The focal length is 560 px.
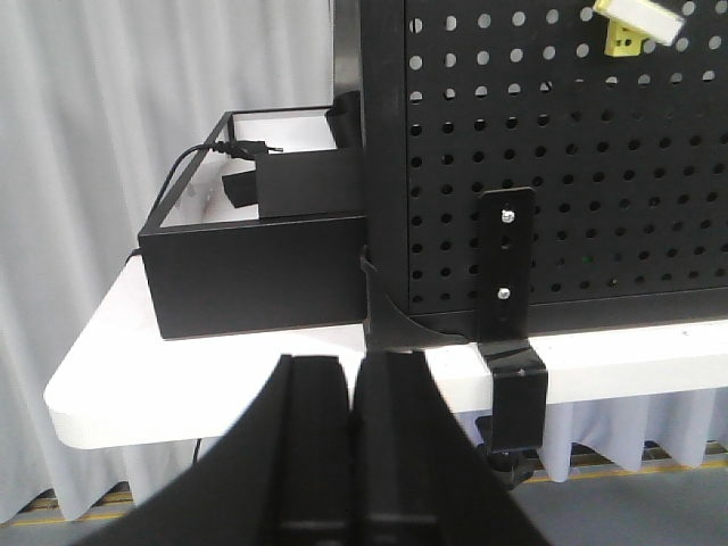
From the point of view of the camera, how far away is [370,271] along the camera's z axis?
303mm

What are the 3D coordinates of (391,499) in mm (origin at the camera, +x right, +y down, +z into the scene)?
(6, 32, 72)

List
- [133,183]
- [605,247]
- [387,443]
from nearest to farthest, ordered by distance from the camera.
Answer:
[387,443], [605,247], [133,183]

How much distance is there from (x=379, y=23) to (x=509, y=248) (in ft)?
0.44

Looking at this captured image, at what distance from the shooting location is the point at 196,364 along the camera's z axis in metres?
0.33

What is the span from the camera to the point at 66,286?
1077 mm

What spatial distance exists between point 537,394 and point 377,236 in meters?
0.12

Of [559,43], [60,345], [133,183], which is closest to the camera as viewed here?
[559,43]

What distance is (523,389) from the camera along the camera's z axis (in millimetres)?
302

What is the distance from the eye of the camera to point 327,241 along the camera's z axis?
0.33 meters

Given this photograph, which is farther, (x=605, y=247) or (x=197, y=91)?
(x=197, y=91)

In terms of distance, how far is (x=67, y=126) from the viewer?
961 mm

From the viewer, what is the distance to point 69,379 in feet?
1.05

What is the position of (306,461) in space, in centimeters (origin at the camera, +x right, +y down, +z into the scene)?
(-0.6, 3.0, 8.0)

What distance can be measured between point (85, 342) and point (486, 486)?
0.33 metres

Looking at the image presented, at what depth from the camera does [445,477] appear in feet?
0.25

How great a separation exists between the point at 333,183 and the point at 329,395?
0.812 ft

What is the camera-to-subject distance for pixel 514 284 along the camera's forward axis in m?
0.31

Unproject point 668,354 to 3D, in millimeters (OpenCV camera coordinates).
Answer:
(178, 59, 313)

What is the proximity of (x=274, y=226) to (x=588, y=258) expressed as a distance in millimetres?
178

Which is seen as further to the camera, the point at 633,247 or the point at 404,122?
the point at 633,247

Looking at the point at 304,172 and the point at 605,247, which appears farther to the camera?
the point at 304,172

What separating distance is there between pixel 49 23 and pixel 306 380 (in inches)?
39.61
